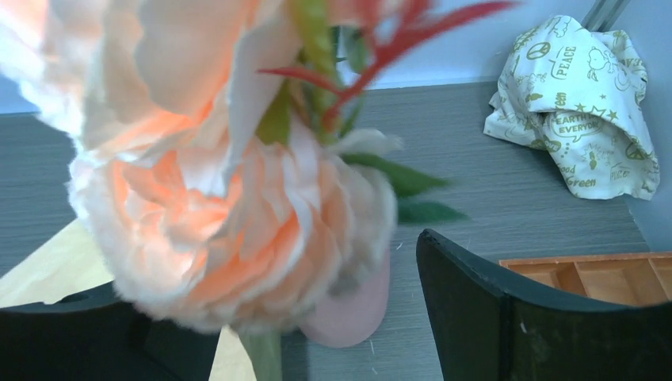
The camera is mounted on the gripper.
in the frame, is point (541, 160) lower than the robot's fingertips No.
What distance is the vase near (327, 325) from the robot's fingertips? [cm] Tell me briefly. The vase near (327, 325) sits 19.3 centimetres from the gripper's fingertips.
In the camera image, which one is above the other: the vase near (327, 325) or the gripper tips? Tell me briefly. The gripper tips appear above the vase near (327, 325) in the camera image.
